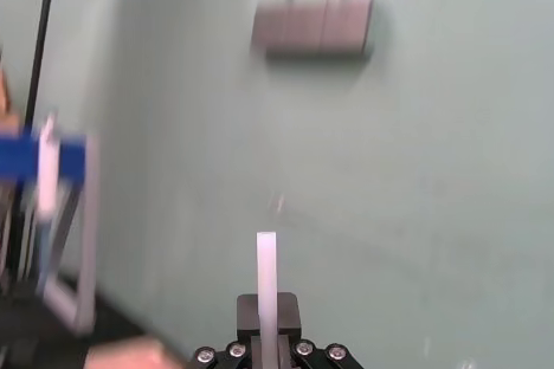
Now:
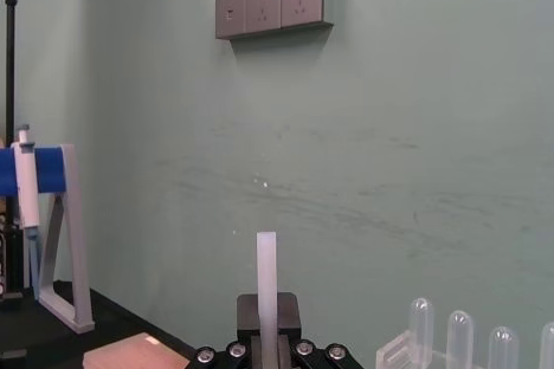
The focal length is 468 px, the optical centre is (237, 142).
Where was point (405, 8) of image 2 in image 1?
[453, 47]
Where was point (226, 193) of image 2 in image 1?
[240, 205]
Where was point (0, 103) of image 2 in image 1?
[22, 82]
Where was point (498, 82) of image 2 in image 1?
[542, 136]
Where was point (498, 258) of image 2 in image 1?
[519, 316]
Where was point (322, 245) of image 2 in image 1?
[333, 273]
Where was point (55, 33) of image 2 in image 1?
[85, 19]
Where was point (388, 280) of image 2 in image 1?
[398, 320]
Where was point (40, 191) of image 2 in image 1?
[59, 182]
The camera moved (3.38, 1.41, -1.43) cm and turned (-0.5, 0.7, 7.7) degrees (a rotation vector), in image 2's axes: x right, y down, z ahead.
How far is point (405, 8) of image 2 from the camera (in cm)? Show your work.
In image 1: (453, 47)
Lens distortion: small
With the camera's turn undone = (453, 47) rotated by (0.5, -0.7, -7.7) degrees = (432, 16)
Disparity in x = 432 − 405 = 27 px
Pixels from centre = 432 − 237 = 195 px
Depth = (focal length × move right − pixels from centre × move ahead) ÷ disparity = (468 × 3.38 − 195 × (-1.43)) ÷ 27 = (1581.84 − (-278.85)) ÷ 27 = 1860.69 ÷ 27 = 68.9 cm
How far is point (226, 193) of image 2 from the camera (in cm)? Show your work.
In image 1: (240, 205)
Lens distortion: small
With the camera's turn undone = (240, 205) rotated by (0.5, -0.7, -7.7) degrees = (242, 200)
Disparity in x = 242 − 226 = 16 px
Pixels from centre = 242 − 237 = 5 px
Depth = (focal length × move right − pixels from centre × move ahead) ÷ disparity = (468 × 3.38 − 5 × (-1.43)) ÷ 16 = (1581.84 − (-7.15)) ÷ 16 = 1588.99 ÷ 16 = 99.3 cm
